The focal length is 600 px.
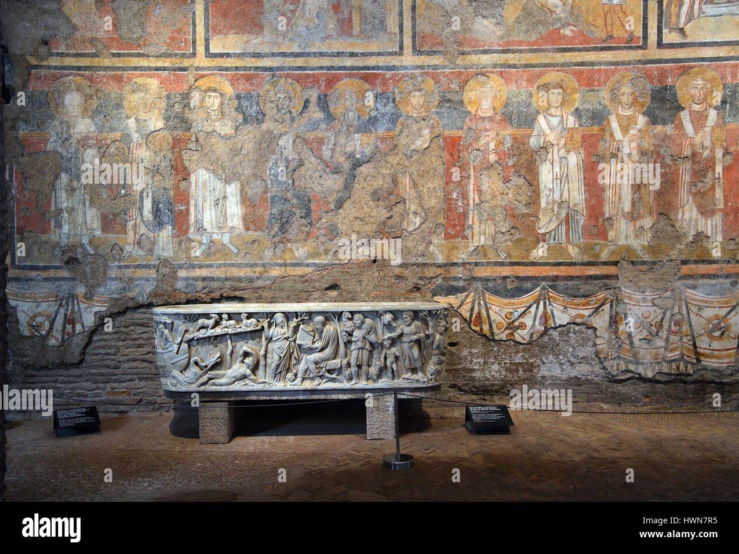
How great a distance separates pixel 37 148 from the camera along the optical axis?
719cm

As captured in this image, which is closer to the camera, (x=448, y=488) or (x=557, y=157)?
(x=448, y=488)

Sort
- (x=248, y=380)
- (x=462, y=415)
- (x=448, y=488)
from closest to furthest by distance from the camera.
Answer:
(x=448, y=488) → (x=248, y=380) → (x=462, y=415)

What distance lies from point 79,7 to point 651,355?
26.0 ft

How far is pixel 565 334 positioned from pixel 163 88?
562 cm

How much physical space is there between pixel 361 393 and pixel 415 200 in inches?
99.6

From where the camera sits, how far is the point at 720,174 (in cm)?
711

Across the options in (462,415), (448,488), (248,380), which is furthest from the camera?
(462,415)

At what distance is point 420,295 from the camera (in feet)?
23.8

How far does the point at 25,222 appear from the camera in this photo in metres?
7.18

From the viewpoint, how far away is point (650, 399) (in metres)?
7.05

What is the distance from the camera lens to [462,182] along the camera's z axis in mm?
7269

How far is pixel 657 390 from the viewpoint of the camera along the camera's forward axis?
706 cm

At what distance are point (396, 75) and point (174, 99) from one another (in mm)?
2685

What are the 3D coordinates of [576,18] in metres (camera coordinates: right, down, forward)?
(2.47, -3.09, 7.22)

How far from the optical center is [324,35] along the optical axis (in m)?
7.30

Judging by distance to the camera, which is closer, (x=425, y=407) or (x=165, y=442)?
(x=165, y=442)

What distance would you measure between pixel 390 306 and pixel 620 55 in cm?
422

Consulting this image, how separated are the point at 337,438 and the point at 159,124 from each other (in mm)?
4271

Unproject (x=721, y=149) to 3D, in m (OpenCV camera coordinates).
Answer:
(4.14, -1.50, 7.12)

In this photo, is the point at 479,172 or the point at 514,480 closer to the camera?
the point at 514,480

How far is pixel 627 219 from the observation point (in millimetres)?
7174

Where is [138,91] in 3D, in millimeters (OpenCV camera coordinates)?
(-2771, -2226, 7251)
